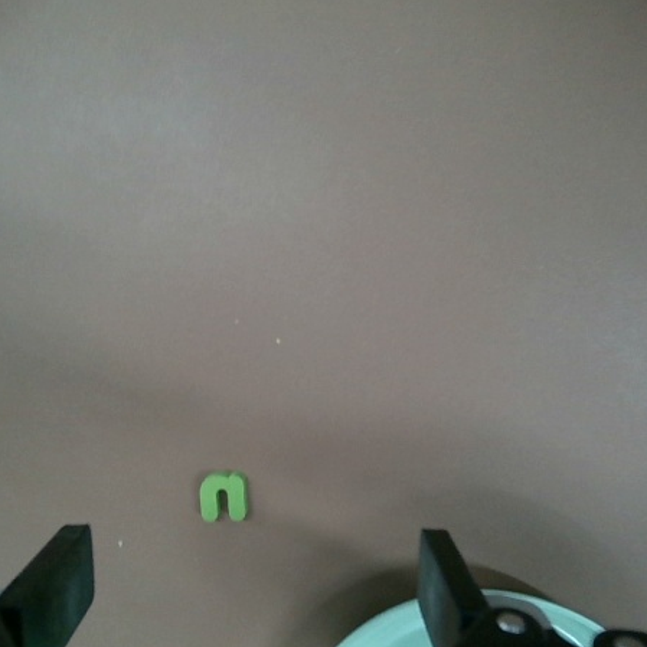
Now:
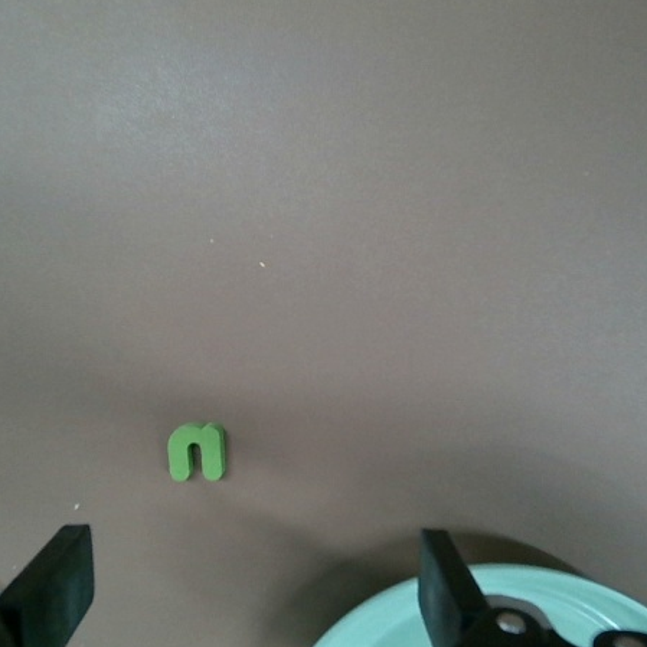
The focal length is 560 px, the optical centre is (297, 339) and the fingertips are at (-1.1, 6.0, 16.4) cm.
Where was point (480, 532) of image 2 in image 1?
[474, 562]
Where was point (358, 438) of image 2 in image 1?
[361, 481]
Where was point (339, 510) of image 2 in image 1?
[347, 543]
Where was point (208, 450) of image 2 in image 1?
[233, 495]
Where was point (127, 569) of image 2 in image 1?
[163, 598]
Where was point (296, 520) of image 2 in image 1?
[309, 553]
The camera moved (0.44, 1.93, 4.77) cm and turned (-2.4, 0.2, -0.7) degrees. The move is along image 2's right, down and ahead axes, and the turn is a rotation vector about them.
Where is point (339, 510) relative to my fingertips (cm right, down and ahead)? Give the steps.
Same point in image 1: (347, 543)
Lens distortion: small
Corrected for the turn = (347, 543) rotated by (2.4, -0.2, 0.7) degrees = (342, 517)
Shift in y = 517 - 510 = 7 px, too small to triangulate
Estimated depth ≈ 24.8 cm
Right of the camera = (x - centre x) × depth / focal length = (339 - 297) × 24.8 / 560 = 1.9 cm
Down from the camera = (y - centre y) × depth / focal length = (510 - 339) × 24.8 / 560 = 7.6 cm
From the fingertips = (right, down, depth) - fingertips = (1.9, 7.6, 24.8) - (-1.1, 6.0, 16.4) = (3.0, 1.6, 8.4) cm
Between the fingers? no
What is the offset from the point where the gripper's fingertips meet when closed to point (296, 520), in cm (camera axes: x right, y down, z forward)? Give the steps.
Same point in image 1: (309, 553)
Lens distortion: small
Corrected for the turn = (309, 553) rotated by (2.4, -0.2, 0.7) degrees = (304, 527)
Shift in x = 304 - 296 = 8 px, too small to triangulate
Estimated depth ≈ 25.0 cm
Right of the camera = (x - centre x) × depth / focal length = (296 - 297) × 25.0 / 560 = 0.0 cm
Down from the camera = (y - centre y) × depth / focal length = (520 - 339) × 25.0 / 560 = 8.1 cm
From the fingertips = (right, down, depth) - fingertips = (0.0, 8.1, 25.0) - (-1.1, 6.0, 16.4) = (1.1, 2.1, 8.6) cm
Between the fingers? no
